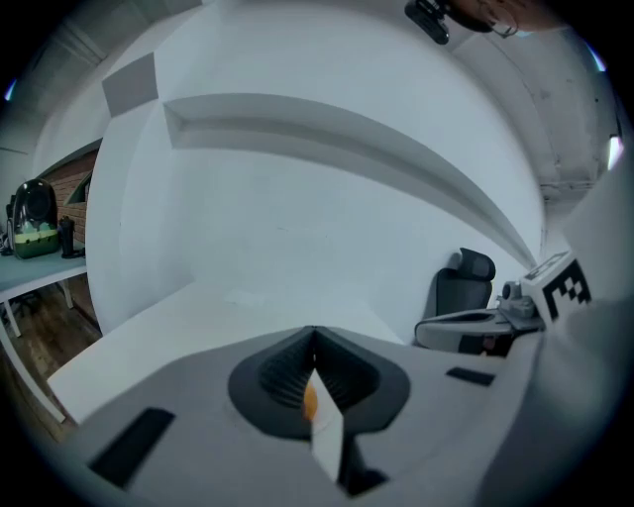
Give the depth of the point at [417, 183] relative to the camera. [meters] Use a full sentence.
The point at [417, 183] sits 0.612 m from the camera.

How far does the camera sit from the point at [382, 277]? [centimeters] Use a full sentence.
Seen from the camera, the point at [382, 277] lies at a depth of 65.9 cm.

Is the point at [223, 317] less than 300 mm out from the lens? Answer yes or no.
no

